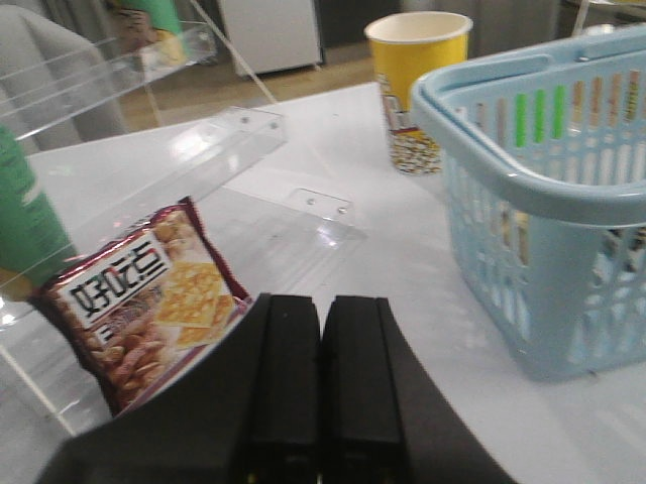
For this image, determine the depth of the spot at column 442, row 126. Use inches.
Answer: About 13.6 in from the camera.
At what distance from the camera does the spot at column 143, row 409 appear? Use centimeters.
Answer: Depth: 7.1 cm.
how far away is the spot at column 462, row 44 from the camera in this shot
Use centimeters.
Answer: The camera is 56.2 cm from the spot at column 462, row 44.
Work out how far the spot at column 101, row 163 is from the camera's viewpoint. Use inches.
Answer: It's about 31.9 in away.
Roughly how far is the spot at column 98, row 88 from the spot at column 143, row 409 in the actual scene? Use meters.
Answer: I'd say 0.438 m.
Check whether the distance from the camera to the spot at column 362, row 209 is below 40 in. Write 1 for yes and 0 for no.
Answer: 1
